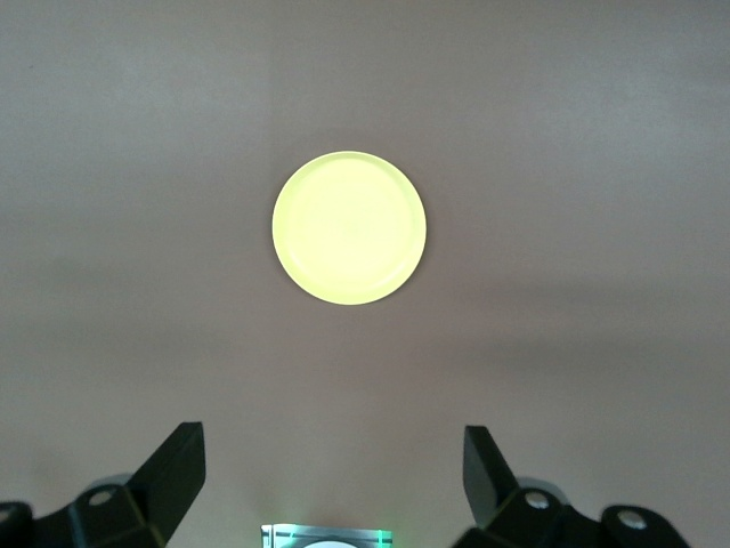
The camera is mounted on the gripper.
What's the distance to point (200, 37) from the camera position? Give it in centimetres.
approx. 50.4 centimetres

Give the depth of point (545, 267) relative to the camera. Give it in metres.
approx. 0.555 metres

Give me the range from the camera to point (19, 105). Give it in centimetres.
approx. 52.5 centimetres

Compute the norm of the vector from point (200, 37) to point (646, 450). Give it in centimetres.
approx. 78.6 centimetres

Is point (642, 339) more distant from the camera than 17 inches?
yep

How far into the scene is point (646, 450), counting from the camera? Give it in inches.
approx. 24.0 inches

